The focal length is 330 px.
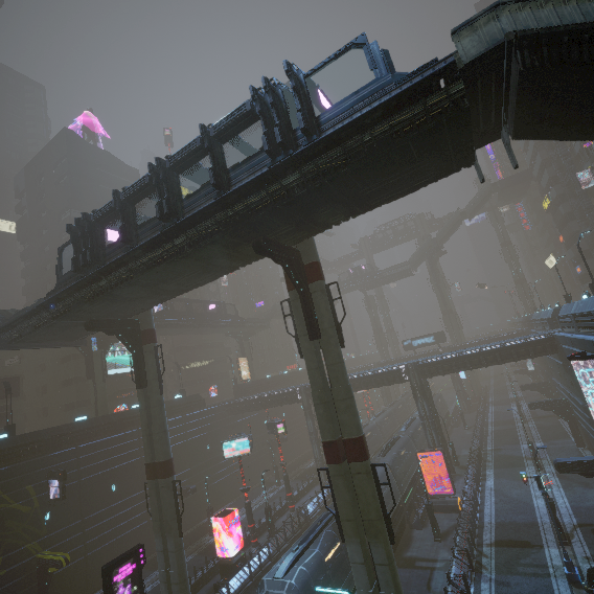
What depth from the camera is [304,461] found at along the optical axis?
175 ft

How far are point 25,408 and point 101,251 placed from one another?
44.9 meters

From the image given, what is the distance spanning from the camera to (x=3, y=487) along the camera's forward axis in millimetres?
25976

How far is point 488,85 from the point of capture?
412 inches

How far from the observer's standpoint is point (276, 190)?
12718 mm

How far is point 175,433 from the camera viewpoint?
39.4 metres

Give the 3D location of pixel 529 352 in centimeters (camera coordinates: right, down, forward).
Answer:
(2111, 505, 2984)

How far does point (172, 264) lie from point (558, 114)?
53.2ft

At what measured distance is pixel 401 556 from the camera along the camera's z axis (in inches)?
910

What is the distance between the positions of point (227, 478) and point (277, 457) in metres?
11.6

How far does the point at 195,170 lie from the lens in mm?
17221

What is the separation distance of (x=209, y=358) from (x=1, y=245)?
5888cm

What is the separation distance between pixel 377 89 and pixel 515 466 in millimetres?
37397

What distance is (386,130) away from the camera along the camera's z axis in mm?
10635

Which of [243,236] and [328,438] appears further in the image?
[328,438]

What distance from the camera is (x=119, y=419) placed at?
115 feet

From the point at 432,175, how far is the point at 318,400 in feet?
38.4

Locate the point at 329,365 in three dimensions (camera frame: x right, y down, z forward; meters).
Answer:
(1.68, 3.46, 16.95)

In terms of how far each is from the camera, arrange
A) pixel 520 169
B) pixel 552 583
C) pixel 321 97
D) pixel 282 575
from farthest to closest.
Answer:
pixel 520 169 > pixel 552 583 > pixel 282 575 > pixel 321 97

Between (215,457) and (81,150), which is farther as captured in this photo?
(81,150)

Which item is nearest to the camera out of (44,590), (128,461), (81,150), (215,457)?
(44,590)

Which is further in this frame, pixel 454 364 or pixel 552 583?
pixel 454 364

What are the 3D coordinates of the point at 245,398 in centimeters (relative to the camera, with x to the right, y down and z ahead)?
(-675, 1331, 4405)
